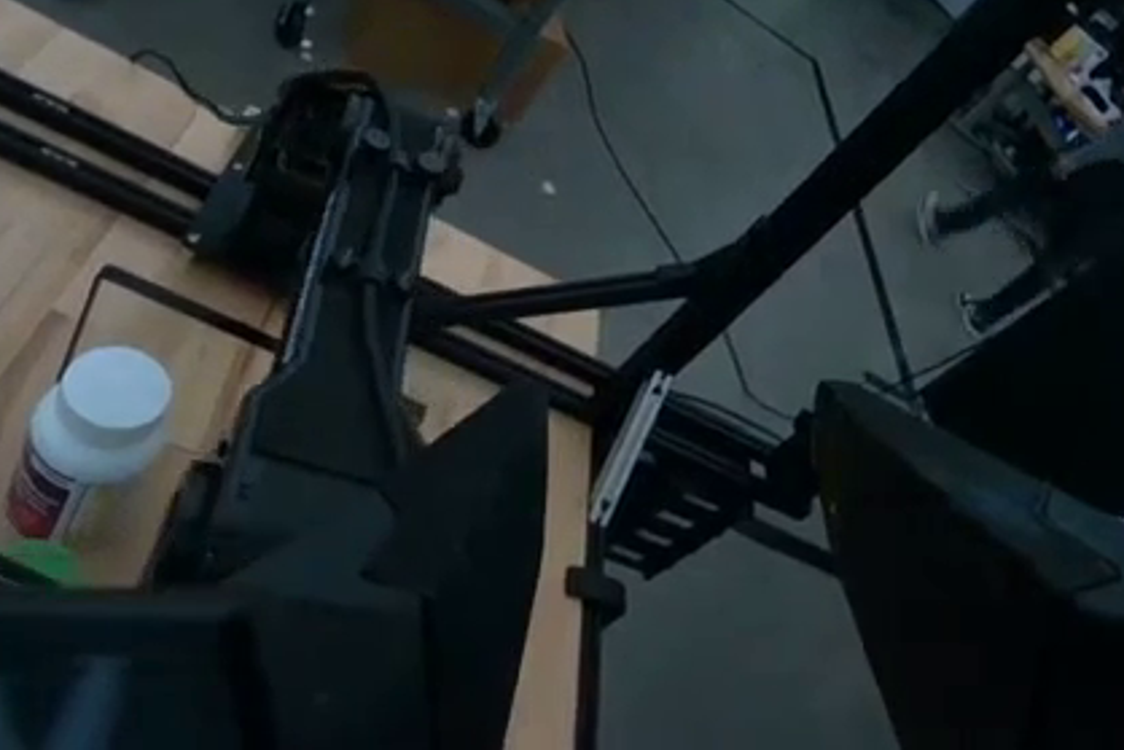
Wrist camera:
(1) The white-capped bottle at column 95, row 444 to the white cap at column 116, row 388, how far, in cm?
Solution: Close to 3.1 cm.
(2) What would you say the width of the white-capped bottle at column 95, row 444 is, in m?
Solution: About 0.059 m.
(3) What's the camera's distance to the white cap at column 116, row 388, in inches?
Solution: Roughly 17.6 in.
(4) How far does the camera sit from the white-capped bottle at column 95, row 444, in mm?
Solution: Approximately 445 mm.
